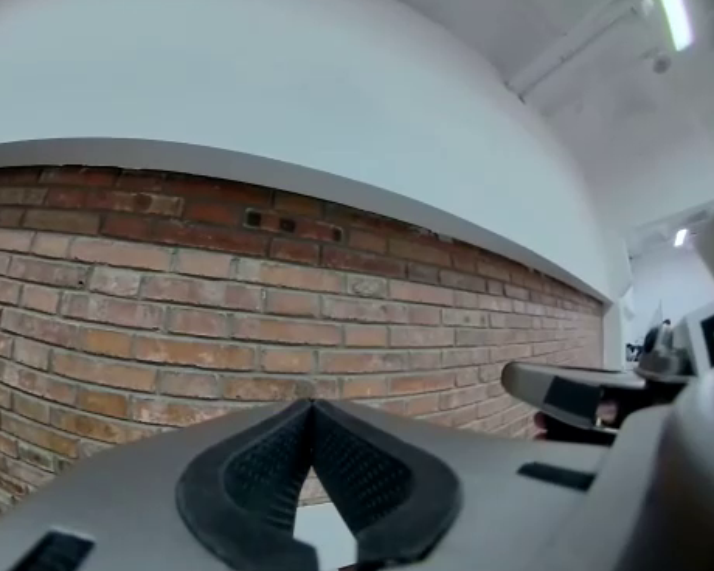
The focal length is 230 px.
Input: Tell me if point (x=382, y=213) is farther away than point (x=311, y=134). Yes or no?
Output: Yes
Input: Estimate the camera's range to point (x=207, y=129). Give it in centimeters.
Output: 30.4 cm
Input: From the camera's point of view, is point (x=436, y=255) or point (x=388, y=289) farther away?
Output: Point (x=436, y=255)
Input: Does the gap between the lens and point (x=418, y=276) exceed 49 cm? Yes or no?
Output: Yes
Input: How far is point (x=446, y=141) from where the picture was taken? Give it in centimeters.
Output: 61.8 cm
